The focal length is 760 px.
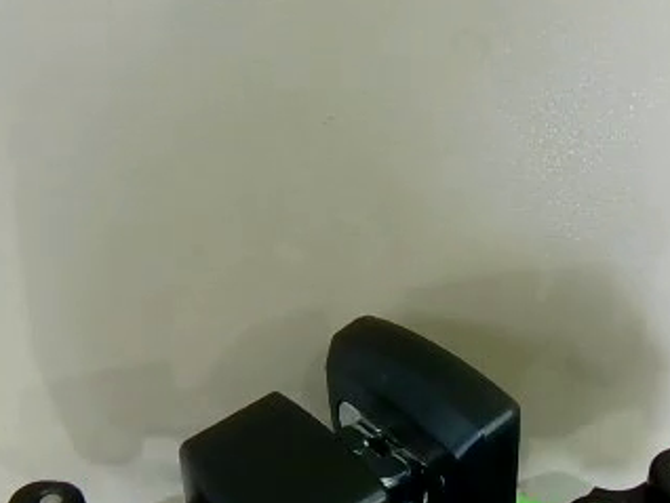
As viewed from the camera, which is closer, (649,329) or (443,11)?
(443,11)

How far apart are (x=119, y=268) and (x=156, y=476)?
0.050 meters

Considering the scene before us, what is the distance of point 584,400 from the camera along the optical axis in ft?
0.447

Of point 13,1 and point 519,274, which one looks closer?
point 13,1

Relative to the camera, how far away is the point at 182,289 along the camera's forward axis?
0.125 meters

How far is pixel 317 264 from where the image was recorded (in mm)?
121

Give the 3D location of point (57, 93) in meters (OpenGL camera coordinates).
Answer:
(-0.041, 0.024, -0.107)

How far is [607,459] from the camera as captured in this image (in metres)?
0.145

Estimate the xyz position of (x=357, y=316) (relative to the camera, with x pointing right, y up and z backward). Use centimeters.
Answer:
(0.4, -1.1, -12.6)

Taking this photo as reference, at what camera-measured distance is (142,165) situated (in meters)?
0.113

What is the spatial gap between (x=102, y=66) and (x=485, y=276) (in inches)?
2.70

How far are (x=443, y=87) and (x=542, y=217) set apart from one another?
0.027 metres

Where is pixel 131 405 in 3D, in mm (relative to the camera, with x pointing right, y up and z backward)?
(-38, -29, -138)

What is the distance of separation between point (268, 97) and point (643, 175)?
59 mm

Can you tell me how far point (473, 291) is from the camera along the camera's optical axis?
0.406ft

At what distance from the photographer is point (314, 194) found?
115mm

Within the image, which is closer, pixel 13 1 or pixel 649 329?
pixel 13 1

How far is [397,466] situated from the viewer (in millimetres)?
111

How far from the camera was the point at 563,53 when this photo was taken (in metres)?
0.103

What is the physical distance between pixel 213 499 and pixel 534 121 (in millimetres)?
71
